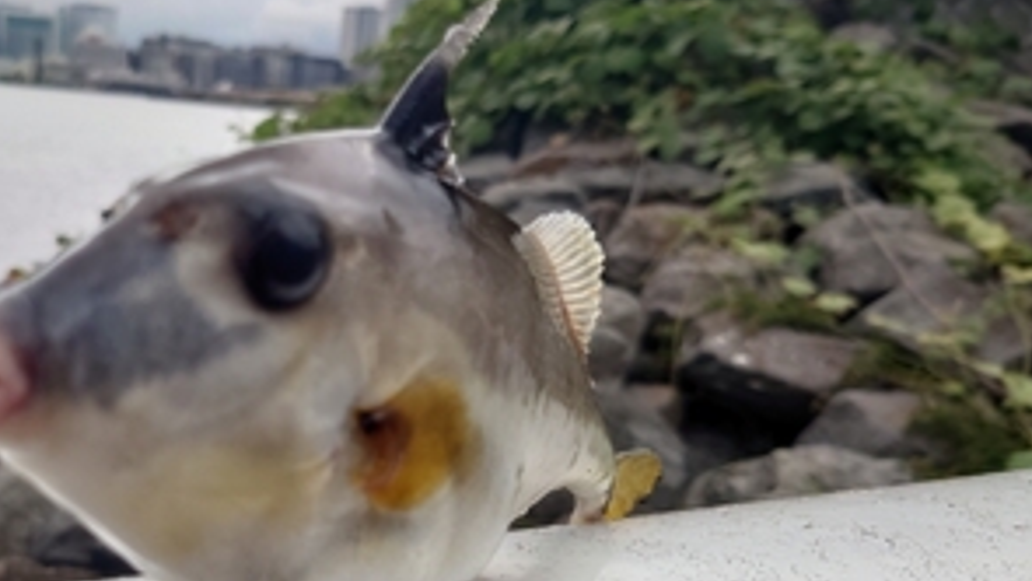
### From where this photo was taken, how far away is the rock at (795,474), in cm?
roughly 314.2cm

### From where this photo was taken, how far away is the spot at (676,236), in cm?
roughly 433.3cm

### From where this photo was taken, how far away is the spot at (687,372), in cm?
roughly 371.1cm

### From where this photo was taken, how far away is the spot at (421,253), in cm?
roughly 93.4cm

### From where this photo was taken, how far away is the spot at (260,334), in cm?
roughly 84.6cm

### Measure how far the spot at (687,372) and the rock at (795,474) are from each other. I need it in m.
roughly 0.597m

